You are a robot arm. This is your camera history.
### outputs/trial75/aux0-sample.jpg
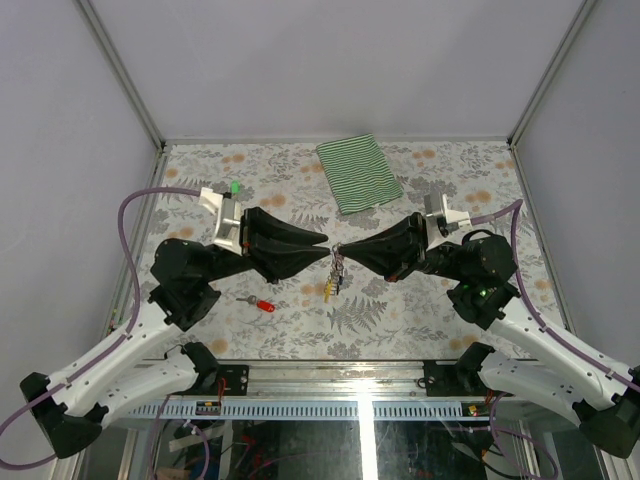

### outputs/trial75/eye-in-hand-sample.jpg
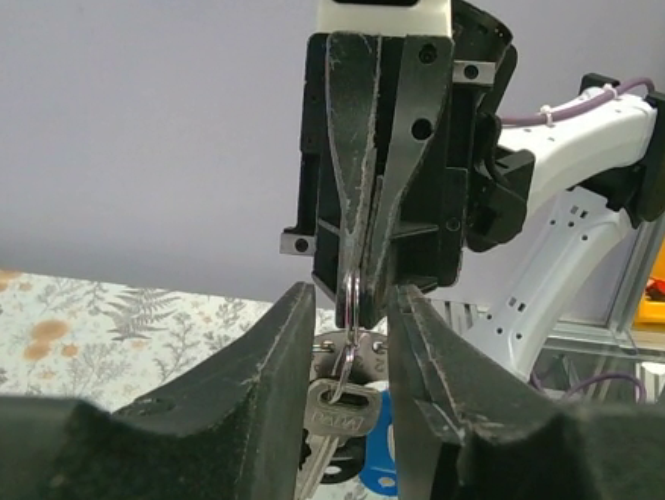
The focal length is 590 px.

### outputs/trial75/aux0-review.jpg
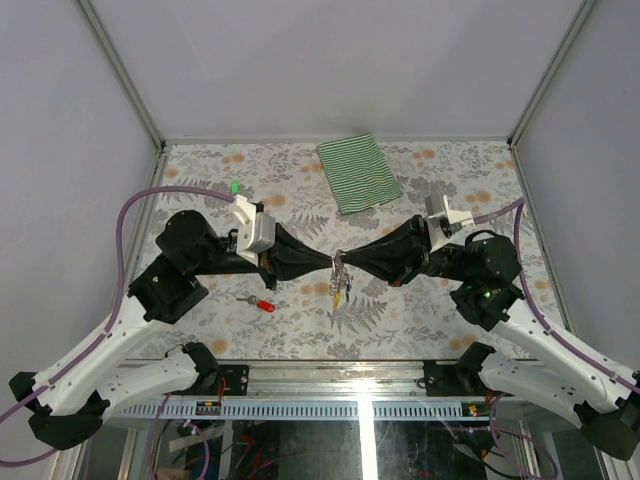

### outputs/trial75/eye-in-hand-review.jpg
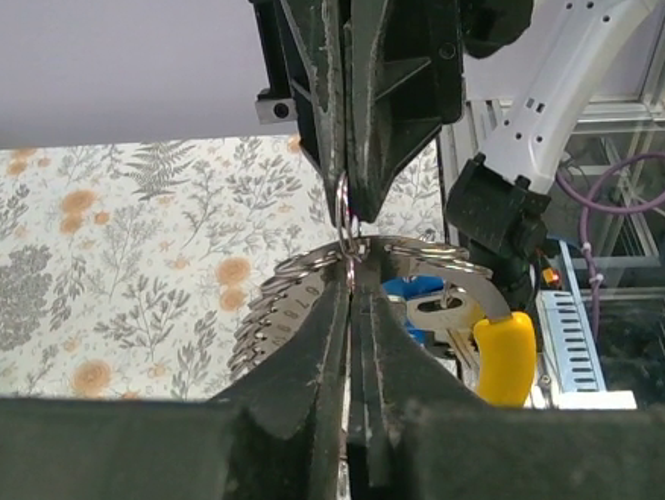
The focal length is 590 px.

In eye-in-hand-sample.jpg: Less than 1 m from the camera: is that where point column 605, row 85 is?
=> Yes.
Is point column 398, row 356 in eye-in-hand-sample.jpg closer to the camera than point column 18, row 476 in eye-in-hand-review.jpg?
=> No.
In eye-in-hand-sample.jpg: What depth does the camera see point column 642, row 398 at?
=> About 0.750 m.
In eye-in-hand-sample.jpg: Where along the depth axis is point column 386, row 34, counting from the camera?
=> About 0.240 m.
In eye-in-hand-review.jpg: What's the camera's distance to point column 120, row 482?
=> About 0.032 m.
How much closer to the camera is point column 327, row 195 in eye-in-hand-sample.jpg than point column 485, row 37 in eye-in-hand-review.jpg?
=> 0.062 m.
